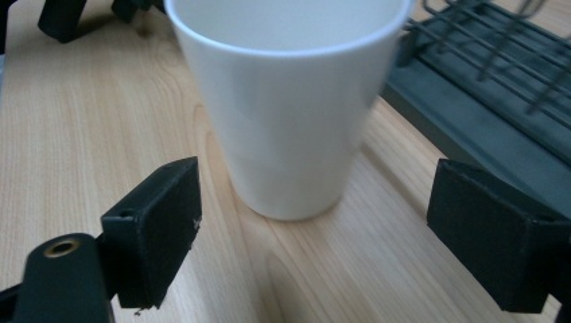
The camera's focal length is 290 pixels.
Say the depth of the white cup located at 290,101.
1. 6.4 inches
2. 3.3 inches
2. 3.3 inches
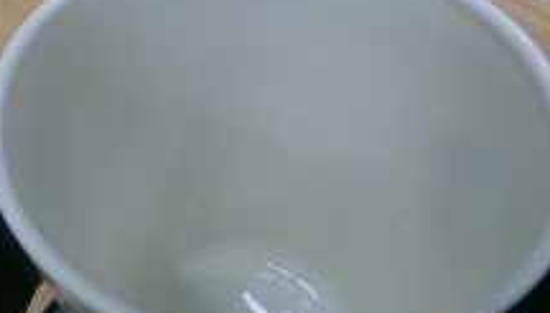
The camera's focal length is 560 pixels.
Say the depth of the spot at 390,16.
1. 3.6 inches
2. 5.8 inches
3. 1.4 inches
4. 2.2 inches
1. 3.6 inches
